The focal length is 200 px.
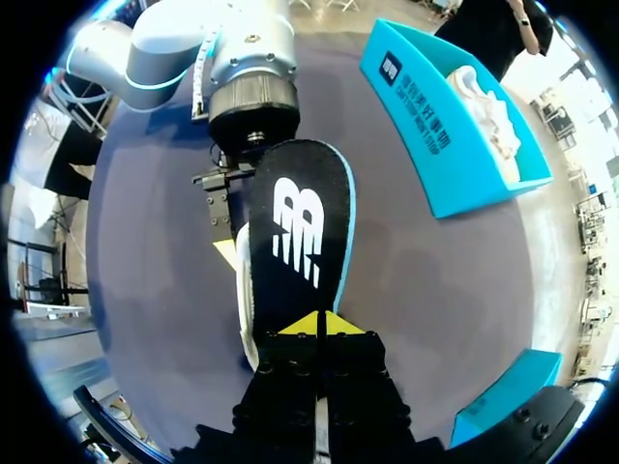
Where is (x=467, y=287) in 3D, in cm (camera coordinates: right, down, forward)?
(24.0, 8.3, 26.9)

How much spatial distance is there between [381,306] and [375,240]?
0.088m

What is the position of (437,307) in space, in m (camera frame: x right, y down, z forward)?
(0.170, 0.104, 0.256)

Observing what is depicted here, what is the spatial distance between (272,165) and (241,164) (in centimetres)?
8.0

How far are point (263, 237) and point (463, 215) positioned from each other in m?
0.331

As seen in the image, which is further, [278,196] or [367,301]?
[367,301]

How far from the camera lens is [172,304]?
0.683ft

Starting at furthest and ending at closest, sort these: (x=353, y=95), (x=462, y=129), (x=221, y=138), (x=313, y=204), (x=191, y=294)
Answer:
(x=353, y=95) > (x=191, y=294) > (x=462, y=129) > (x=221, y=138) > (x=313, y=204)

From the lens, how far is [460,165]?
0.199 metres

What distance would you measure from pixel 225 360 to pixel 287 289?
0.188 metres

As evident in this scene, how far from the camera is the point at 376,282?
0.822ft

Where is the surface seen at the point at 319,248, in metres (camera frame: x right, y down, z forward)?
(-0.002, 0.006, 0.102)

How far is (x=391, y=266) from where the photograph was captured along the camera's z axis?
25.7 centimetres

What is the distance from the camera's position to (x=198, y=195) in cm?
23.9

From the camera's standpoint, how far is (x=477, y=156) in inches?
6.64

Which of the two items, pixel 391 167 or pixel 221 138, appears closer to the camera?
pixel 221 138

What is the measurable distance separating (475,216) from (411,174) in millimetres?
152

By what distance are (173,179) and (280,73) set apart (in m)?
0.215

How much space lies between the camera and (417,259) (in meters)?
0.263

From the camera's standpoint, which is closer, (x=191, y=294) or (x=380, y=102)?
(x=191, y=294)

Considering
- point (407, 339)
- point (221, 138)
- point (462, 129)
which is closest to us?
point (221, 138)

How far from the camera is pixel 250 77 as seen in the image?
0.306ft

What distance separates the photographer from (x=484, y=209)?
0.303m
